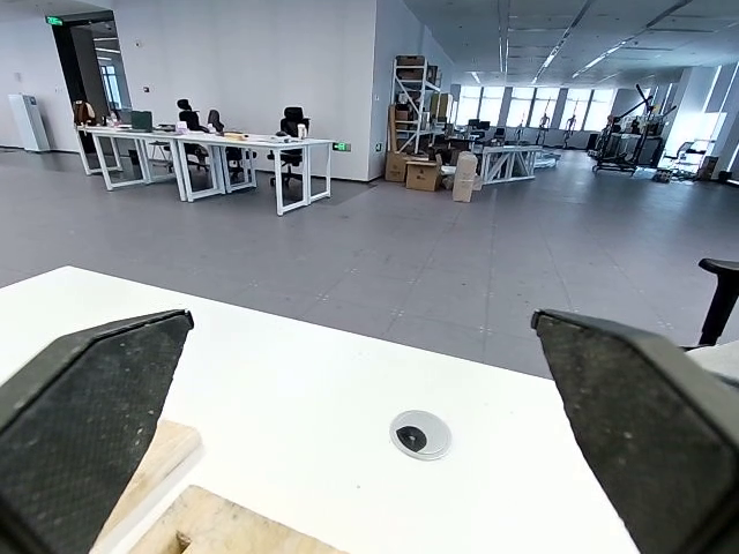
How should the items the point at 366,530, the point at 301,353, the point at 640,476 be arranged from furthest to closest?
the point at 301,353 > the point at 366,530 > the point at 640,476

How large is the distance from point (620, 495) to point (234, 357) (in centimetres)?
41.4

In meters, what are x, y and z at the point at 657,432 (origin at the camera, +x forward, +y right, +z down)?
(0.055, 0.046, 0.021)

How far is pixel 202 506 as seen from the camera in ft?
0.783

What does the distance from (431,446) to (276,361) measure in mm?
200

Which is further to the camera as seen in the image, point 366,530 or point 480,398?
point 480,398

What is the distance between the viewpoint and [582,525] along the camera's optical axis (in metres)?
0.261

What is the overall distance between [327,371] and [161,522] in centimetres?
20.7

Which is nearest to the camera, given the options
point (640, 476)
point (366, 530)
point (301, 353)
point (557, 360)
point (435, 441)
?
point (640, 476)

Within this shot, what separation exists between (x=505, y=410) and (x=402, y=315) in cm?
150.7

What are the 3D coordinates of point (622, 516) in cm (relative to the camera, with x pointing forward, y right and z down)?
(6.2, 4.6, 3.9)

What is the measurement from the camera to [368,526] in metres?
0.256

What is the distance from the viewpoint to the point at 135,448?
73 millimetres

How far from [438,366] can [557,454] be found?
146 mm

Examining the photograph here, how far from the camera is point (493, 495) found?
0.280m

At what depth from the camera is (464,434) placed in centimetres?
33.2

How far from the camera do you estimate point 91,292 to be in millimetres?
547

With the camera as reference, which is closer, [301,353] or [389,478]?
[389,478]

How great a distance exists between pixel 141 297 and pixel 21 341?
0.486 ft

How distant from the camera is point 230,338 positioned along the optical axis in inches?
17.91

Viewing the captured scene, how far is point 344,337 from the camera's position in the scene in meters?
0.464

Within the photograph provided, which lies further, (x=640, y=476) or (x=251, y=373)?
(x=251, y=373)

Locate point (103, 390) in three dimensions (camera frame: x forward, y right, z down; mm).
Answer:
(65, -48, 17)
